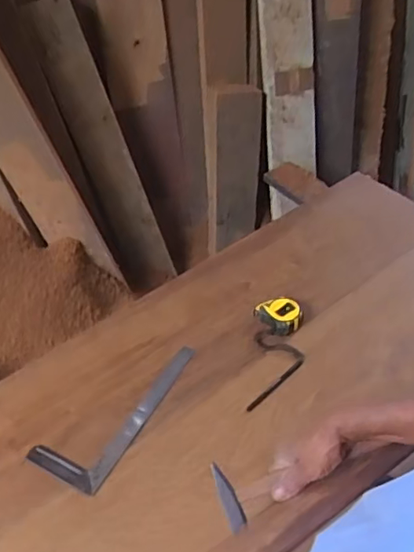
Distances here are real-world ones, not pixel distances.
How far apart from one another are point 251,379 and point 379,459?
0.944 ft

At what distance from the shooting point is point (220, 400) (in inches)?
34.01

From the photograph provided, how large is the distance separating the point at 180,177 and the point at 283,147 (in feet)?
0.929

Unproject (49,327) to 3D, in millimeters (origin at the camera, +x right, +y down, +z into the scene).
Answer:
(-340, 111, 1164)

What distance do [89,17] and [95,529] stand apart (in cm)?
105.6

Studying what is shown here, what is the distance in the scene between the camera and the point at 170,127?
1396 mm

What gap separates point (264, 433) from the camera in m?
0.819

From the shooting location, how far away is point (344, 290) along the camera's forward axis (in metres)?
1.022

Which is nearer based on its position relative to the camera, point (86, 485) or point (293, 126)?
point (86, 485)

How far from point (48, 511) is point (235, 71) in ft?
3.522

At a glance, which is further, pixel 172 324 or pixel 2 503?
pixel 172 324

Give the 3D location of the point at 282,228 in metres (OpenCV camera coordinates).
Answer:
(0.156, -0.099, 1.123)

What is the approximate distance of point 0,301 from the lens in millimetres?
1111

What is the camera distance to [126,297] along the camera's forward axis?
132.5cm

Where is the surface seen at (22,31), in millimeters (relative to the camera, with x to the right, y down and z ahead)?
(-364, -481, 1093)

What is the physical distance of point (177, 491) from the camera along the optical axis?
0.766m

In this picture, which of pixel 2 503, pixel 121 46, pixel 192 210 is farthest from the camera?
pixel 192 210

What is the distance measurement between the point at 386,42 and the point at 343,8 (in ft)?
0.526

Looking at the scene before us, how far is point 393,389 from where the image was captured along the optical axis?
0.857 m

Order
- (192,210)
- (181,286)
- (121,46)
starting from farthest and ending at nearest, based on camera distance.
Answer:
(192,210) > (121,46) > (181,286)

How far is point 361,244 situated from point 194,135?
56.0 cm

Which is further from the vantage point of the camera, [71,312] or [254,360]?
[71,312]

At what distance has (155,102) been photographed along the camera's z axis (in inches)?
53.14
